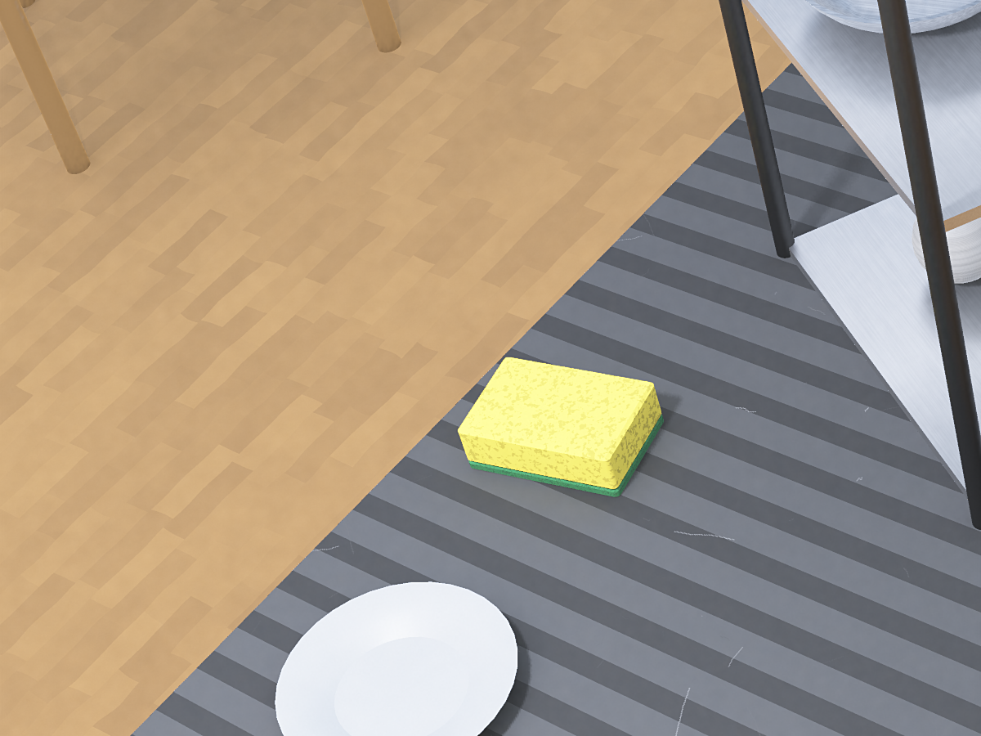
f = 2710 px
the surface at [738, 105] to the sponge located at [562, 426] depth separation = 4ft
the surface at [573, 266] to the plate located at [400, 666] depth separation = 4ft
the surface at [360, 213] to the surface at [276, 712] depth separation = 4ft
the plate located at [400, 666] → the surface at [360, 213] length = 4ft
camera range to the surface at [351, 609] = 5ft
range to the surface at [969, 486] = 5ft
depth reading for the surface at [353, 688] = 5ft
